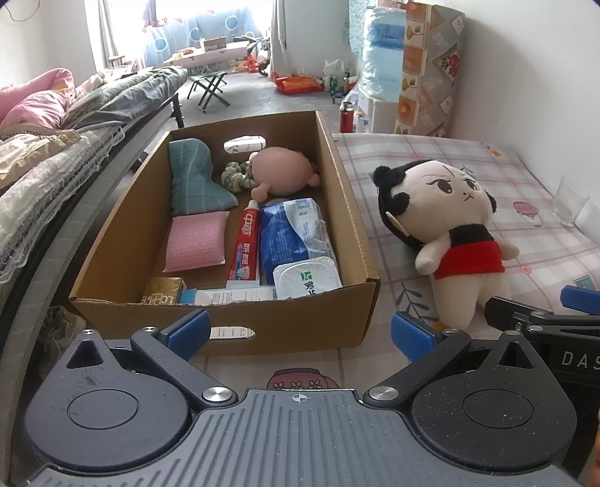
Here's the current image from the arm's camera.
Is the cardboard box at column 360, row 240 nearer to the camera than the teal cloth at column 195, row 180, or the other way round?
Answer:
the cardboard box
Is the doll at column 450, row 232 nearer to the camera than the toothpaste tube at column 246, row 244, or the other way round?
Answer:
the doll
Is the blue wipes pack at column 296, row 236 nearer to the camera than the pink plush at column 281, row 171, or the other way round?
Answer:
the blue wipes pack
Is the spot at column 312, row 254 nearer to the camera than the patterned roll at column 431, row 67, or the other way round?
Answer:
the spot at column 312, row 254
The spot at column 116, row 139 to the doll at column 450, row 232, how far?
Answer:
33.6 in
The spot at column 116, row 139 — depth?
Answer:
25.6 in
